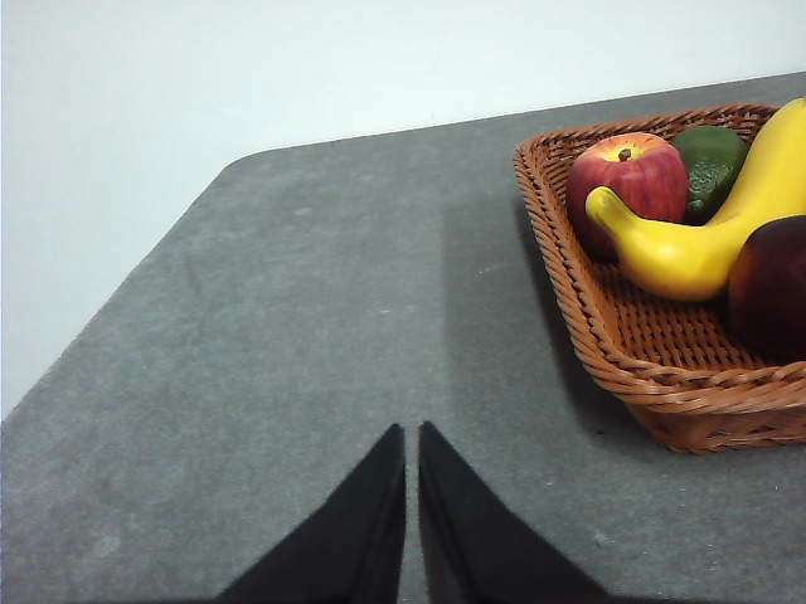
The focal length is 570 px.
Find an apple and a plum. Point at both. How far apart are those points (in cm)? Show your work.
Apple: pixel (629, 188), depth ~ 31.9 cm
Plum: pixel (771, 287), depth ~ 24.3 cm
Offset across the image ~ 6.5 cm
Depth offset = 31.9 - 24.3 = 7.6 cm
Total distance = sqrt(offset across the image**2 + depth offset**2) = sqrt(6.5**2 + 7.6**2) = 10.0 cm
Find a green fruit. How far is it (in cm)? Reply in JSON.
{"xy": [708, 165], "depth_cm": 35.0}
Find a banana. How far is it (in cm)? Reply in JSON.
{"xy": [705, 227], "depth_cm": 29.7}
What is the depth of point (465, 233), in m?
0.452
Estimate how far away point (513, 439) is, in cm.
26.9
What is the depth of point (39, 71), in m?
0.693
